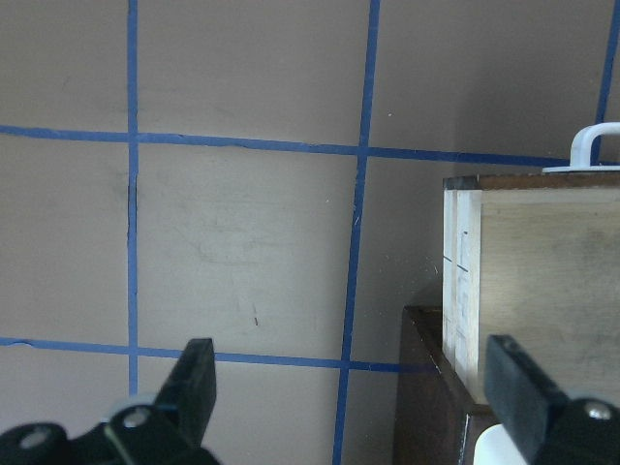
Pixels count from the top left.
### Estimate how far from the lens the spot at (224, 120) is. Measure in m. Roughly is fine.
roughly 0.46 m

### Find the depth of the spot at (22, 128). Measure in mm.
roughly 464 mm

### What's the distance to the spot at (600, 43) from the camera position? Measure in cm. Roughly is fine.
roughly 45 cm

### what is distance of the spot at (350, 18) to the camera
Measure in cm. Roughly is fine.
roughly 44 cm

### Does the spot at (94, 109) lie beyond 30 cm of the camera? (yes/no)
yes

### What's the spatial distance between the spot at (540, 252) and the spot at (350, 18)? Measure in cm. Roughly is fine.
roughly 28 cm

